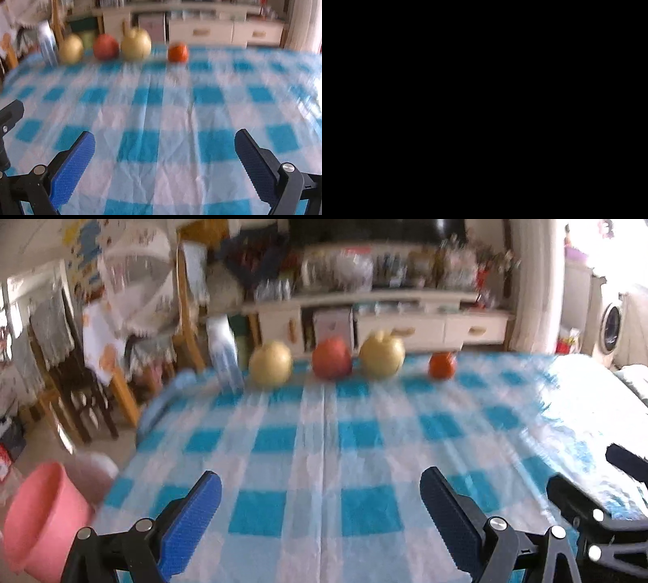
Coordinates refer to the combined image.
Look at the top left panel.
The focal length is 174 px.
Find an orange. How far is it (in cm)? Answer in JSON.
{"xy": [177, 52], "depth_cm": 40.4}
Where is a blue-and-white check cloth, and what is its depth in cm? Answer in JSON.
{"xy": [165, 123], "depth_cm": 26.6}
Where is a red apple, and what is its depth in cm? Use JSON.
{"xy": [106, 47], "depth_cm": 42.9}
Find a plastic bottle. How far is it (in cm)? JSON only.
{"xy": [48, 48], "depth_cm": 41.9}
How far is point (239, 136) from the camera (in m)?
0.102
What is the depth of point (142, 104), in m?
0.304
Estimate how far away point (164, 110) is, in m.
0.291
